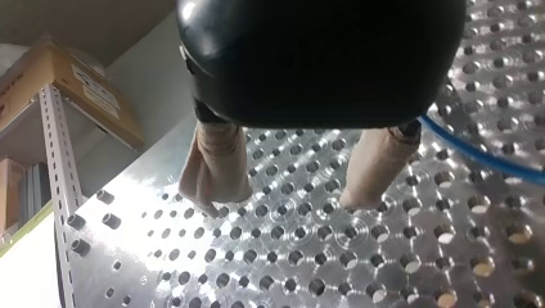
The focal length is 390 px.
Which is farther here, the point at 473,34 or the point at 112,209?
the point at 112,209

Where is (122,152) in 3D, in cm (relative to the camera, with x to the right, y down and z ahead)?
(-58.2, -5.3, 147.7)

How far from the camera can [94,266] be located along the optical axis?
273 millimetres

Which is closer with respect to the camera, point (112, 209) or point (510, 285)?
point (510, 285)

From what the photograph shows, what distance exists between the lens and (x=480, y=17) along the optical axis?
0.760 ft

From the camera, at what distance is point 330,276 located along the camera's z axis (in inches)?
7.37

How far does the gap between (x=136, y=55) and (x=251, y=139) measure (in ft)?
6.930

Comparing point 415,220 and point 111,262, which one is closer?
point 415,220

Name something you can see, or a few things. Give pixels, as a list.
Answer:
- blue cable (474, 150)

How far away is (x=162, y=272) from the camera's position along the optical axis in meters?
0.240

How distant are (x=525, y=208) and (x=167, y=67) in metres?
1.923

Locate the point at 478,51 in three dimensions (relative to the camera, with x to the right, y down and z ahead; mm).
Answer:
(112, -64, 218)

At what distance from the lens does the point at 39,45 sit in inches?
60.33

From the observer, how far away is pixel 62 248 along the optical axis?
2.318 feet

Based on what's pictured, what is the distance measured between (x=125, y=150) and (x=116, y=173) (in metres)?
0.106

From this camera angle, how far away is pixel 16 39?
1.913 metres

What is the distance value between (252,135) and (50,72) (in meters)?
1.290

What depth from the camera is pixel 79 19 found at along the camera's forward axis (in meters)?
2.040
